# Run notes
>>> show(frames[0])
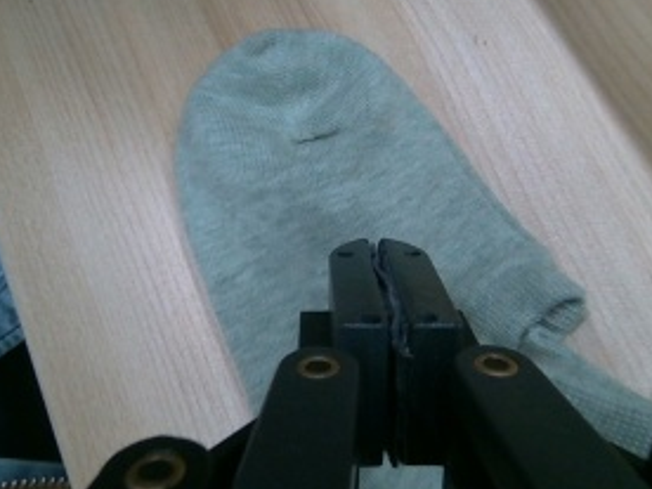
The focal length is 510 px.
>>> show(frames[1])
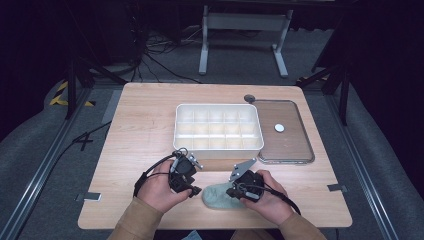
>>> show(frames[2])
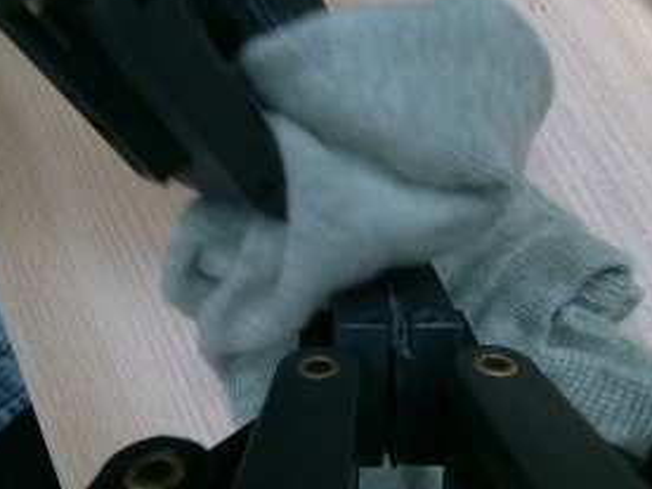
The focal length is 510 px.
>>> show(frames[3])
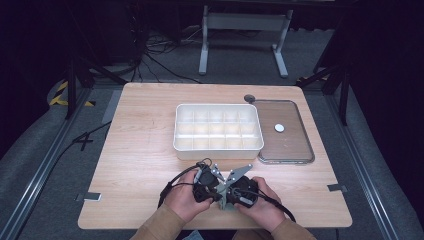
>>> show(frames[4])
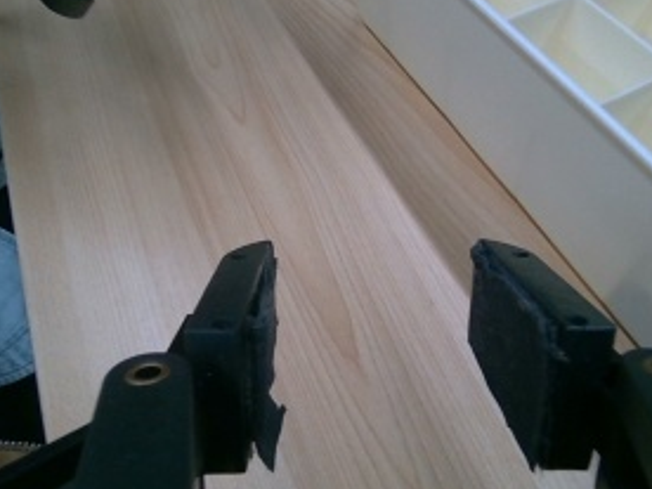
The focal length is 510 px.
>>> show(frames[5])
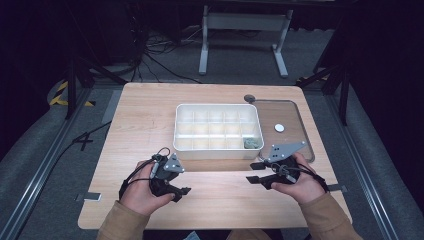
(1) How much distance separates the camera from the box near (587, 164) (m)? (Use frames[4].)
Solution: about 0.168 m
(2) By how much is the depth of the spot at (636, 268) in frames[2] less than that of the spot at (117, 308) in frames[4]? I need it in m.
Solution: 0.120 m
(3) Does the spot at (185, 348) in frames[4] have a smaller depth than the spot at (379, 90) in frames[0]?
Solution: yes
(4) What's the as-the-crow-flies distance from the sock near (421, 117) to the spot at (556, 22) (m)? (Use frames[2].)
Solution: about 0.082 m
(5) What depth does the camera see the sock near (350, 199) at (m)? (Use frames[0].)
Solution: about 0.143 m
